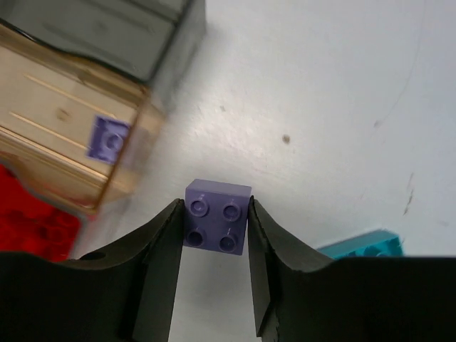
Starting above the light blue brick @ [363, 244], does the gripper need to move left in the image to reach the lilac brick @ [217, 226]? yes
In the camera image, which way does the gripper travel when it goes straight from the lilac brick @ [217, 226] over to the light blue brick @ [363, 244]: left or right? right
